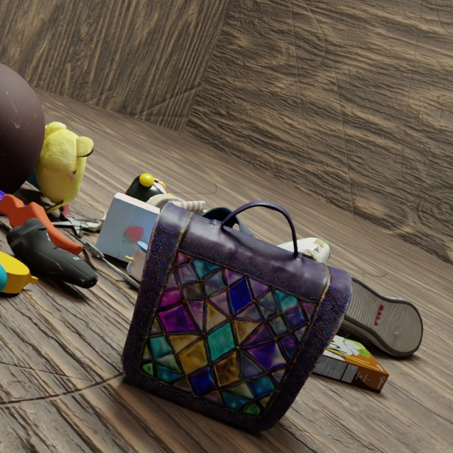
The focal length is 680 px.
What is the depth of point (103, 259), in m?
1.005
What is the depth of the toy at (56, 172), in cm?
120.4
